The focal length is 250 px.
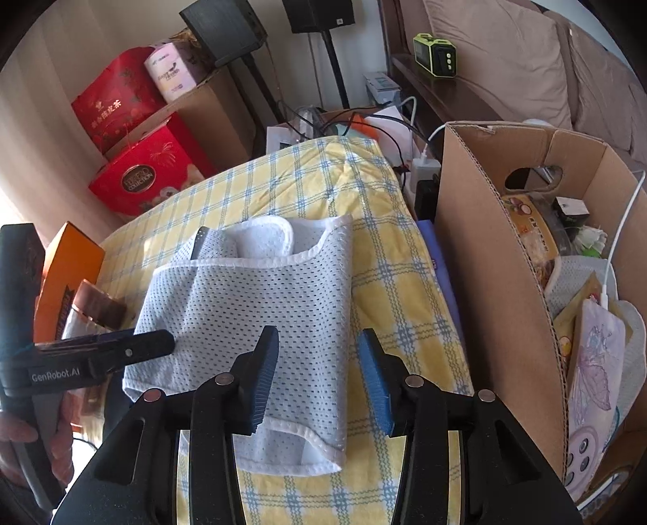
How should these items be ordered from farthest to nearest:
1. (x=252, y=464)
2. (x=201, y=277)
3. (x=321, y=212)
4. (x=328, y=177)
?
(x=328, y=177) > (x=321, y=212) > (x=201, y=277) > (x=252, y=464)

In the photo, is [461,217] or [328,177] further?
[328,177]

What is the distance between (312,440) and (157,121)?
67.2cm

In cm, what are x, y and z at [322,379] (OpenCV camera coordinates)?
(0.3, 6.2, 12.8)

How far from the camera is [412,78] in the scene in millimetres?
412

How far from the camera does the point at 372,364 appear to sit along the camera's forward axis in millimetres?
92

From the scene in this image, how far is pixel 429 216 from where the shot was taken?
343mm

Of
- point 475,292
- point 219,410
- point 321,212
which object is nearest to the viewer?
point 219,410

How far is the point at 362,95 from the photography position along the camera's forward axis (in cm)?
76.7

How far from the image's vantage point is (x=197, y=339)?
146mm

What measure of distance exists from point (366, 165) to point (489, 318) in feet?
0.580

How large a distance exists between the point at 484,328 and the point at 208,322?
0.607 feet

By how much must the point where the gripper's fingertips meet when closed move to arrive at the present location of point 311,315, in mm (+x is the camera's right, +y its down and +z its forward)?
(-5, -7, 23)

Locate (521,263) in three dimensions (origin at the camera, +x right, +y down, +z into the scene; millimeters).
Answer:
(94, -2, 86)

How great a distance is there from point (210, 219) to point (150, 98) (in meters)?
0.477

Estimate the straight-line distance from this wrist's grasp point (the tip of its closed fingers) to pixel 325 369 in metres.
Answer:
0.021

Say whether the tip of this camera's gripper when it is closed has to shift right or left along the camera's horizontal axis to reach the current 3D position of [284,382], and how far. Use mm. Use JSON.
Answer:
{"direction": "left", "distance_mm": 20}

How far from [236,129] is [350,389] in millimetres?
631

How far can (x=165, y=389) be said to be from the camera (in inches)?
5.08

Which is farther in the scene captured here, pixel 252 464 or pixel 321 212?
pixel 321 212

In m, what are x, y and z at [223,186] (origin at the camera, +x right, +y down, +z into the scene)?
(-0.112, -0.098, 0.271)

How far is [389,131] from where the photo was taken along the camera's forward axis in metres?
0.507

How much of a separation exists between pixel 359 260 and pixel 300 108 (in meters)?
0.828

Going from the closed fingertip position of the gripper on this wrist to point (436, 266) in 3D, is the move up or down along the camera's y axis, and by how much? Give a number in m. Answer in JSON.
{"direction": "up", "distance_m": 0.038}

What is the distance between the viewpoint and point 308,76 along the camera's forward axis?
2.189 ft

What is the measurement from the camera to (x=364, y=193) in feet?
0.662

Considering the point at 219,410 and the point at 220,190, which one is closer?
the point at 219,410
